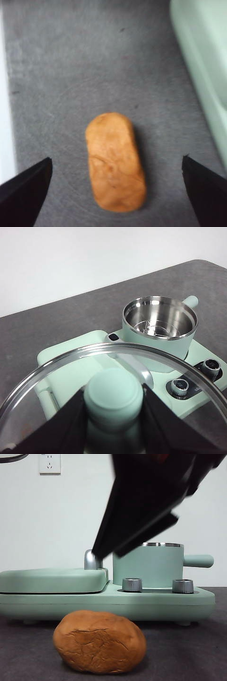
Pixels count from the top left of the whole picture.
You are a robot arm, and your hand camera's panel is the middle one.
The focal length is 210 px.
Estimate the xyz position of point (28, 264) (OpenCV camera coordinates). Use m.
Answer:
(-0.257, -0.229, 0.652)

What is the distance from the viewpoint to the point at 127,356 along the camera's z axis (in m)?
0.199

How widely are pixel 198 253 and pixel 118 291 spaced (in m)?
0.501

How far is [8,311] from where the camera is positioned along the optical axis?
700 millimetres

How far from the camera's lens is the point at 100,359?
0.677 ft

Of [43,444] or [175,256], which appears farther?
[175,256]

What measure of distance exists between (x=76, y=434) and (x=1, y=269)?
25.77 inches

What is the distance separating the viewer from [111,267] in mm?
815

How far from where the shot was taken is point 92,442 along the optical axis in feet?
0.361

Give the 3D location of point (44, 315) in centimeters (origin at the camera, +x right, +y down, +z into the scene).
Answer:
(-22.8, -8.2, 70.8)

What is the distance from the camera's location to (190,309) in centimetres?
47.9

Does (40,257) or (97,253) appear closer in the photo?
(40,257)

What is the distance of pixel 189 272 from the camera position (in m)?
0.940

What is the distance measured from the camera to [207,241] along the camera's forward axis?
102.5 centimetres

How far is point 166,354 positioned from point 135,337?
0.810 ft

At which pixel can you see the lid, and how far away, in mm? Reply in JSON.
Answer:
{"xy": [115, 397], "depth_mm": 103}

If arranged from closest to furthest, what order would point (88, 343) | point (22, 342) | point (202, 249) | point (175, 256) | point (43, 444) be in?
1. point (43, 444)
2. point (88, 343)
3. point (22, 342)
4. point (175, 256)
5. point (202, 249)
